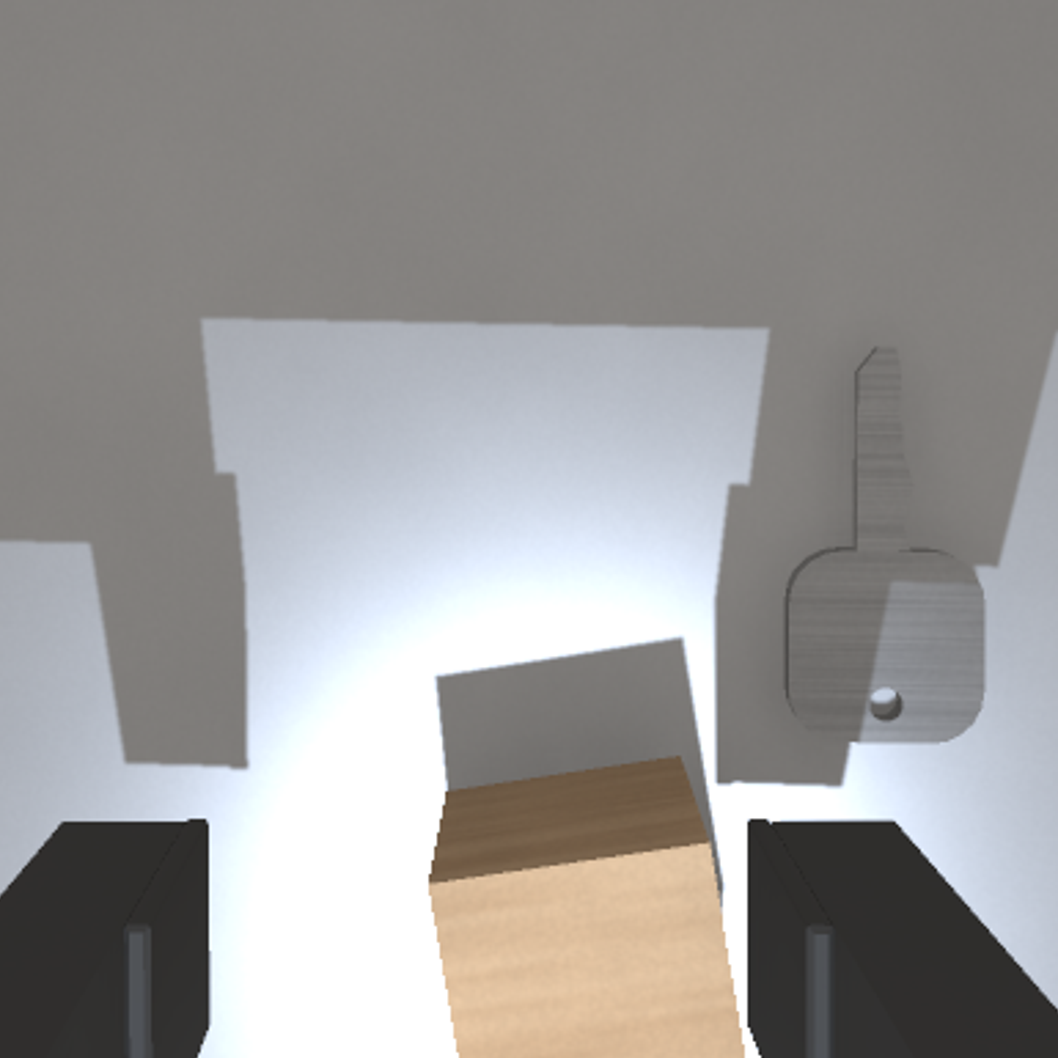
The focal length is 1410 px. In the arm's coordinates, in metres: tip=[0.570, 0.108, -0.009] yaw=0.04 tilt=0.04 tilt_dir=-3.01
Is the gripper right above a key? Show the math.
Key: pixel (883, 603)
Spot straight below the gripper: (478, 911)
Error right in the image ≈ 0.047 m
Error up in the image ≈ 0.027 m
Image right, in the arm's axes = (cos(yaw), sin(yaw)) = (cos(0.04), sin(0.04)) = (0.999, 0.040)
Image up, in the arm's axes = (-sin(yaw), cos(yaw)) = (-0.040, 0.999)
Move = error right * image right + error up * image up = 0.047 * (0.999, 0.040) + 0.027 * (-0.040, 0.999) = (0.046, 0.029) m
Target = tip + move = (0.570, 0.108) + (0.046, 0.029) = (0.616, 0.137) m
Distance to move = sqrt(0.046^2 + 0.029^2) = 0.054 m
Lined up (within 0.02 m)? 0.054 >= 0.02, so no
